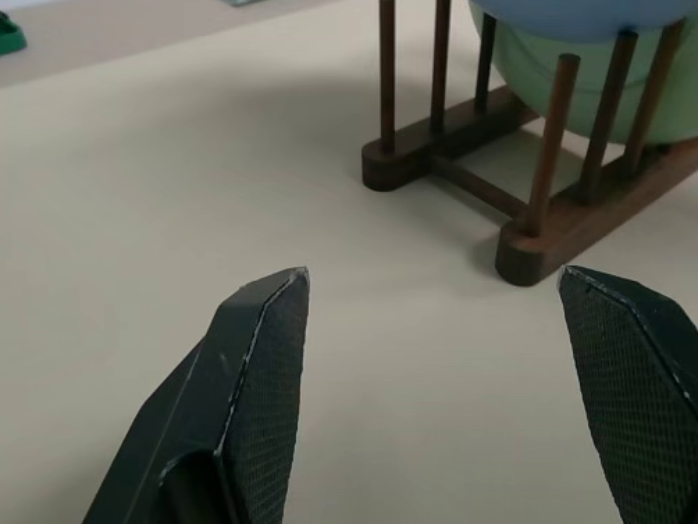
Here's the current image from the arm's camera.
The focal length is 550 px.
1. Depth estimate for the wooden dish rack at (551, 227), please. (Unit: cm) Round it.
23 cm
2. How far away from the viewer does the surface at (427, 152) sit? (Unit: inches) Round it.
11 in
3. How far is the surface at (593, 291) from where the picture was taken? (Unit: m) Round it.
0.09 m
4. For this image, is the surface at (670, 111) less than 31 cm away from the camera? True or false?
true
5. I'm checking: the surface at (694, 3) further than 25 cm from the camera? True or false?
false
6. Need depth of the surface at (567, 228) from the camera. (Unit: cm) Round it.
23 cm
